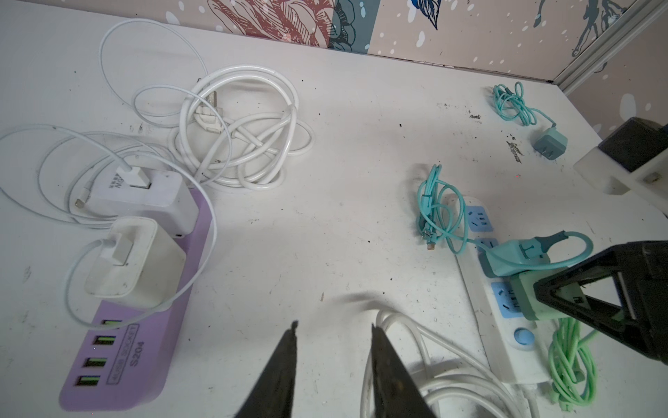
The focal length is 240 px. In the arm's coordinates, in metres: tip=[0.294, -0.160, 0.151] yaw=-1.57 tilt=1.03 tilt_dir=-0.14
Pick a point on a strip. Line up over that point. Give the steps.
Strip: at (474, 286)
Going straight down, the gripper lands at: (294, 349)
Error right in the picture ≈ 0.198 m
Error up in the picture ≈ 0.058 m
Picture right, in the arm's axes = (cos(yaw), sin(yaw)) = (cos(-1.57), sin(-1.57)) = (0.001, -1.000)
Picture up, in the arm's axes = (-sin(yaw), cos(yaw)) = (1.000, 0.001)
Move = error right × picture right + error up × picture up = 0.198 × (0.001, -1.000) + 0.058 × (1.000, 0.001) = (0.058, -0.198) m
New position = tip + move = (0.294, -0.160) + (0.058, -0.198) = (0.352, -0.358) m
Distance to move = √(0.058² + (-0.198)²) = 0.206 m
Lined up before the move (within 0.02 m)? 0.206 ≥ 0.02, so no
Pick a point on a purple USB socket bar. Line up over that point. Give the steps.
Purple USB socket bar: at (145, 347)
Going straight down, the gripper lands at: (294, 349)
Error right in the picture ≈ -0.109 m
Error up in the picture ≈ 0.001 m
Picture right, in the arm's axes = (cos(yaw), sin(yaw)) = (cos(-1.57), sin(-1.57)) = (0.001, -1.000)
Picture up, in the arm's axes = (-sin(yaw), cos(yaw)) = (1.000, 0.001)
Move = error right × picture right + error up × picture up = -0.109 × (0.001, -1.000) + 0.001 × (1.000, 0.001) = (0.001, 0.109) m
New position = tip + move = (0.294, -0.160) + (0.001, 0.109) = (0.295, -0.051) m
Distance to move = √(0.001² + 0.109²) = 0.109 m
Lined up before the move (within 0.02 m)? 0.109 ≥ 0.02, so no
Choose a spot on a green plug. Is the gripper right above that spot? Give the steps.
Green plug: at (527, 296)
Going straight down, the gripper lands at: (294, 349)
Error right in the picture ≈ 0.213 m
Error up in the picture ≈ 0.039 m
Picture right, in the arm's axes = (cos(yaw), sin(yaw)) = (cos(-1.57), sin(-1.57)) = (0.001, -1.000)
Picture up, in the arm's axes = (-sin(yaw), cos(yaw)) = (1.000, 0.001)
Move = error right × picture right + error up × picture up = 0.213 × (0.001, -1.000) + 0.039 × (1.000, 0.001) = (0.039, -0.213) m
New position = tip + move = (0.294, -0.160) + (0.039, -0.213) = (0.333, -0.373) m
Distance to move = √(0.039² + (-0.213)²) = 0.217 m
Lined up (within 0.02 m)? 0.217 ≥ 0.02, so no
